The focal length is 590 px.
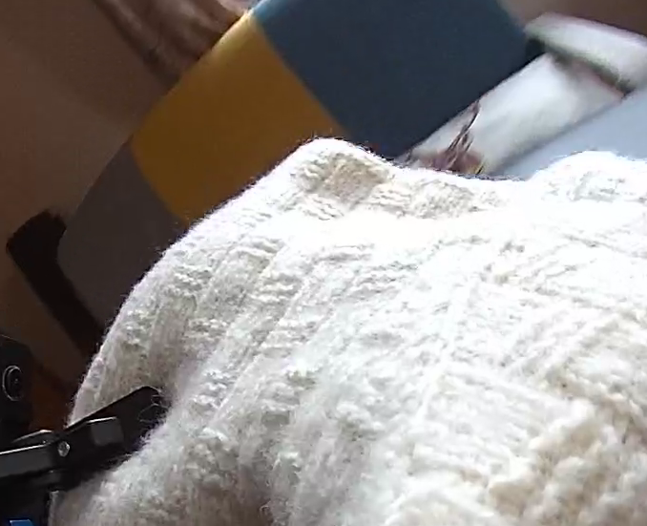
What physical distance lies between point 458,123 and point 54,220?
1.112 m

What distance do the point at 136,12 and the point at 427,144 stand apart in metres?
0.735

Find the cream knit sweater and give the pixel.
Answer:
(466,357)

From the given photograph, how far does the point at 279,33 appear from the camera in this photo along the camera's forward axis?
1.065 m

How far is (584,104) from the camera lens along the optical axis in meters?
0.770

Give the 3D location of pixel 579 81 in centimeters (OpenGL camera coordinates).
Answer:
(36.5, 29.3, -80.6)

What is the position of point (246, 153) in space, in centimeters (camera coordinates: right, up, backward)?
(-15.1, 21.7, -113.5)

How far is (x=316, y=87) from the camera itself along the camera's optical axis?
1.066 meters

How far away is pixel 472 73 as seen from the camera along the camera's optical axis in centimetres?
98.9

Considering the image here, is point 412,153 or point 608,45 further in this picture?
point 412,153

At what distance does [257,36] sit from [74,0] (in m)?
0.585

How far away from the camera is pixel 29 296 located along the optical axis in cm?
163.7

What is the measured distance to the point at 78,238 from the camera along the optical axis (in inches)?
52.70

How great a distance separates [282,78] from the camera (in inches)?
42.54

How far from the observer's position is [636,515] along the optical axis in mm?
58

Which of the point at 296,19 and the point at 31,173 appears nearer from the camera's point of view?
the point at 296,19

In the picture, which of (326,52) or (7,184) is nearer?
(326,52)
